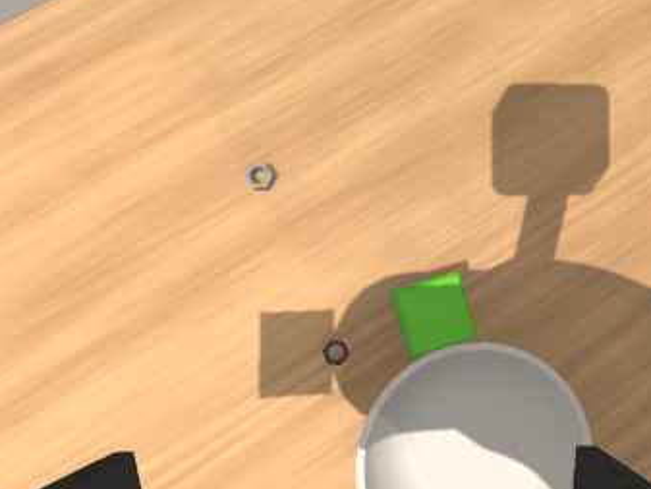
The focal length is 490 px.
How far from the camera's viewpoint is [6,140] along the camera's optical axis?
0.225 m

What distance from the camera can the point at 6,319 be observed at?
0.217 m

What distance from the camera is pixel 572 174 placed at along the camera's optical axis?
0.686 feet

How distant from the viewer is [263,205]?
21.6 cm

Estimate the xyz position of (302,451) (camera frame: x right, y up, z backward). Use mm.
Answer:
(-9, -87, -203)

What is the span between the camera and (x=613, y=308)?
0.659 ft

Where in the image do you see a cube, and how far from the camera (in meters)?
[433, 314], 0.180 meters

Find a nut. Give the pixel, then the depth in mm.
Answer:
[329,358], 202 mm

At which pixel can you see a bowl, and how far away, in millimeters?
[472, 462], 193 millimeters

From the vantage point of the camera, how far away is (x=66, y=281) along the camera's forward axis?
217 mm

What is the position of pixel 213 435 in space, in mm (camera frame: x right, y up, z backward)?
(-44, -79, -206)

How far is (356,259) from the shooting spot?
0.692ft

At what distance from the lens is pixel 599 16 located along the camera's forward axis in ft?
0.711
